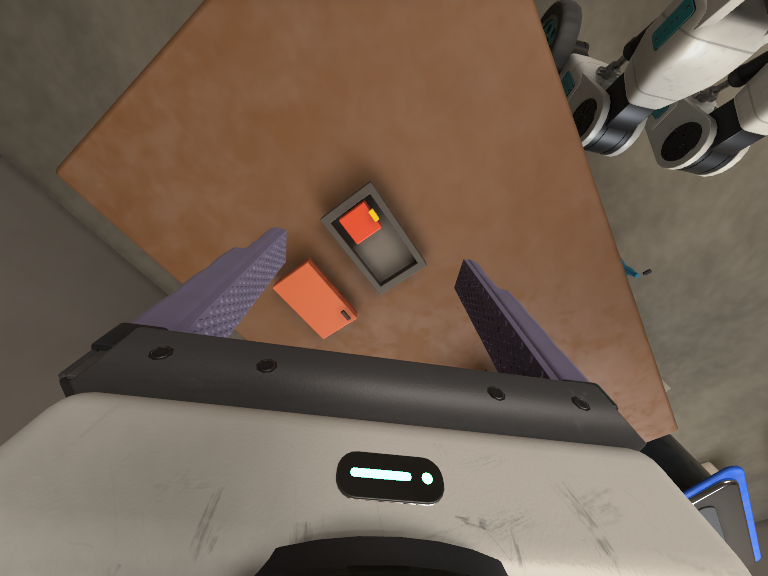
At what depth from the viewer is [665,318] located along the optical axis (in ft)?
4.572

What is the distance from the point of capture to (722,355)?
1506 millimetres

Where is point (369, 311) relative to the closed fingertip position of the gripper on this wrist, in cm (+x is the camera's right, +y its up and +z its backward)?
(-1.4, -5.3, -20.1)

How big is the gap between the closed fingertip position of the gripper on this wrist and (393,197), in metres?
0.158

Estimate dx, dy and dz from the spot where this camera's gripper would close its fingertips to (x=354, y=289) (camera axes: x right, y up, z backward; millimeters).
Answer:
(-33, -22, -185)

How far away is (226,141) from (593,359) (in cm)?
58.5

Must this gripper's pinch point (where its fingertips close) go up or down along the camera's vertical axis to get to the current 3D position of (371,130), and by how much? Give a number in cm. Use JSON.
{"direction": "up", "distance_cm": 14.7}

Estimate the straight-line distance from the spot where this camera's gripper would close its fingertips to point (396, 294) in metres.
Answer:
0.193

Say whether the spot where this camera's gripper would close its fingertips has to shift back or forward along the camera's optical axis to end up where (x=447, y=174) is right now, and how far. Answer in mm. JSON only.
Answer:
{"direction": "forward", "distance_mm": 121}

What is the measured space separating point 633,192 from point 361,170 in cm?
129.6

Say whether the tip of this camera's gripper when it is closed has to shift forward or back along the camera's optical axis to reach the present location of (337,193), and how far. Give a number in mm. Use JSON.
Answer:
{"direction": "forward", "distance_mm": 128}

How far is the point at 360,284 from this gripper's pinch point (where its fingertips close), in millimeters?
184

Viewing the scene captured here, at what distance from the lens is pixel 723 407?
5.534 feet

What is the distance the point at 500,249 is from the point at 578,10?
82.6 cm

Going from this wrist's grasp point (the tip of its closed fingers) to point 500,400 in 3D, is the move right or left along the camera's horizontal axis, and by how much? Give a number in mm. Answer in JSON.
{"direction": "right", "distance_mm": 36}

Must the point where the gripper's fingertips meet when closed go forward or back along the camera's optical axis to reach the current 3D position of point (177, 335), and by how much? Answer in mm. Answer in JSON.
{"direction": "back", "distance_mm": 134}

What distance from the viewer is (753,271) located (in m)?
1.288

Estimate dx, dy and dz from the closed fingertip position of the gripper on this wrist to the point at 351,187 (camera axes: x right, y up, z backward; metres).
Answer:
(-0.031, 0.095, -0.125)

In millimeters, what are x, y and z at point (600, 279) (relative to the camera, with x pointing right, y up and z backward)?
(293, 12, -392)

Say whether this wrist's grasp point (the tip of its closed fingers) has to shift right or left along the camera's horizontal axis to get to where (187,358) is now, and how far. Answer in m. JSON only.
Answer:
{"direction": "left", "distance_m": 0.039}
